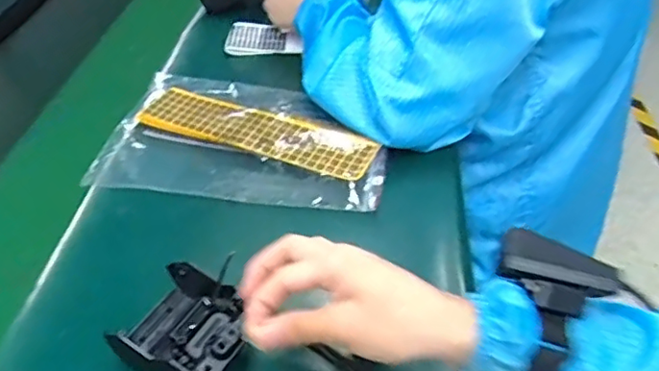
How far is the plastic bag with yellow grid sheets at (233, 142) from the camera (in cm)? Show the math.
Endpoints: (113, 131), (387, 159)
Physical size ~ 28.8 cm
Size in pixels = sqrt((387 - 113)**2 + (159 - 131)**2) = 275 px
Focal length ~ 600 px
Distance = focal length * physical size / size in pixels = 600 * 28.8 / 275 = 62.8 cm
